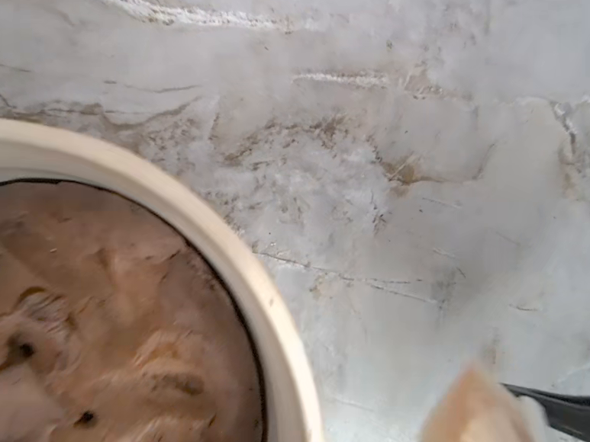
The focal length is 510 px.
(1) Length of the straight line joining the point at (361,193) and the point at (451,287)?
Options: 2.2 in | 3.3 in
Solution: 3.3 in
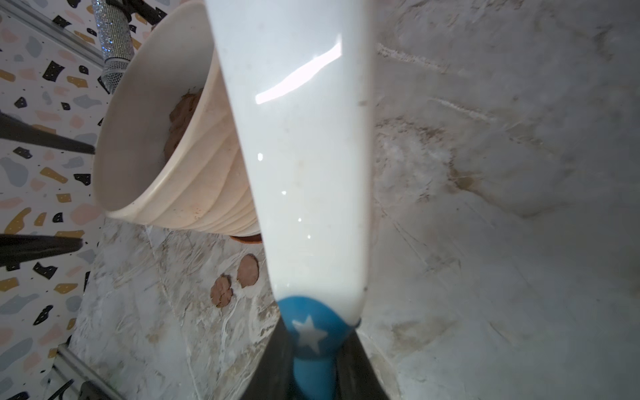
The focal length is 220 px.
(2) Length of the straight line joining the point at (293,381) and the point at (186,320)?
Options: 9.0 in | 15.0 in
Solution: 15.0 in
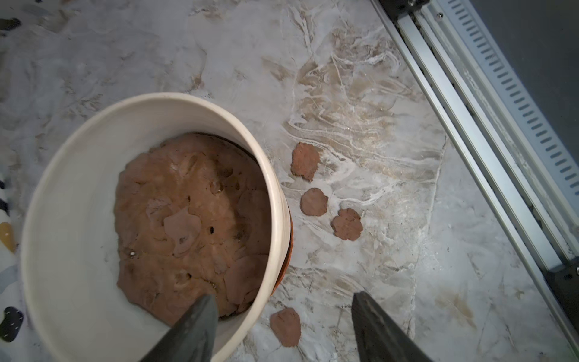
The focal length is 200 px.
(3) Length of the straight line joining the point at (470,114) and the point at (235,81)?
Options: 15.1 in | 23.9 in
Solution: 15.1 in
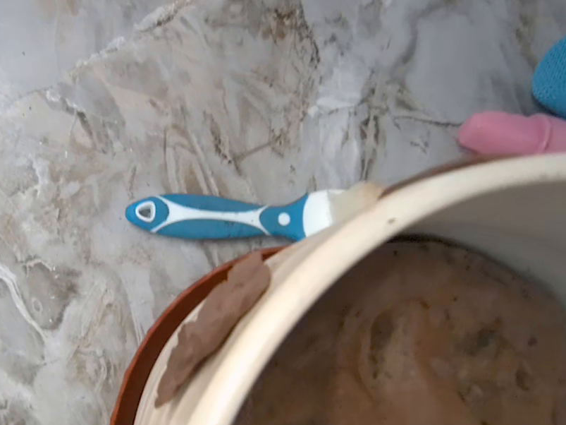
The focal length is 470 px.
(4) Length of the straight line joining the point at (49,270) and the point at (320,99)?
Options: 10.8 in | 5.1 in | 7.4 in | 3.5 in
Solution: 7.4 in
